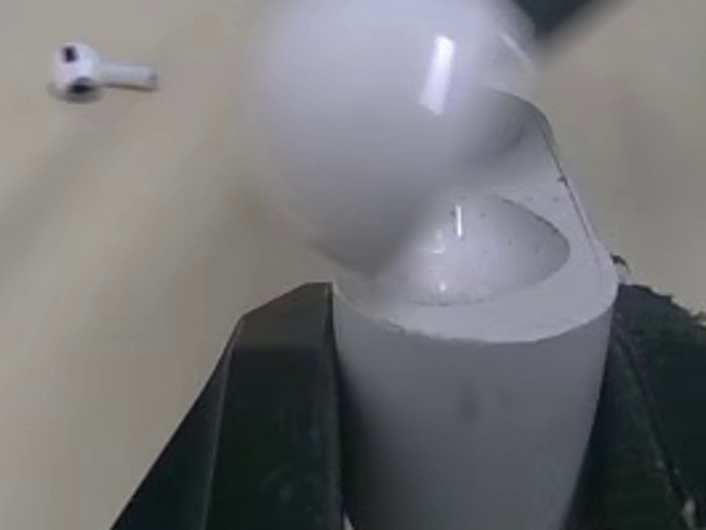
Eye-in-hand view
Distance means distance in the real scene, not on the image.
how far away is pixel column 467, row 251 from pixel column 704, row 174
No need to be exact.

Somewhere around 266 mm.

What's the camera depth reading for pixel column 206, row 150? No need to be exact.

Depth: 297 mm.

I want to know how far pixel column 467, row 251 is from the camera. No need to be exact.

About 73 mm from the camera.

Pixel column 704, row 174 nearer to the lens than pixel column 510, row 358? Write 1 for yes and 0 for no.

0

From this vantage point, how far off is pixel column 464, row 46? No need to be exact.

I'd estimate 69 mm.

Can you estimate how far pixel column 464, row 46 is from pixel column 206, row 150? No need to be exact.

Close to 233 mm.

